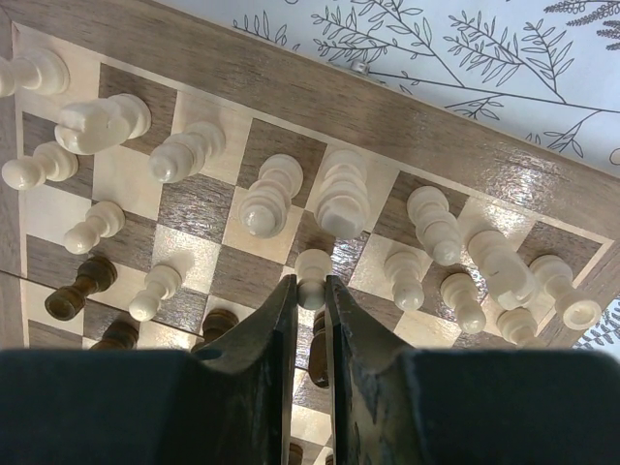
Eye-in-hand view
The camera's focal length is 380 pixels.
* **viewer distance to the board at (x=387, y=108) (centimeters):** 14
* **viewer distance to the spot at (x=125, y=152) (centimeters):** 16
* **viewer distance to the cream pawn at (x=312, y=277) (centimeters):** 15
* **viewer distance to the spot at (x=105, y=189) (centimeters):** 17
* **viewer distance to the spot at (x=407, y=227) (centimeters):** 16
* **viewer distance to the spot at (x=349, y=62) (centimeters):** 16
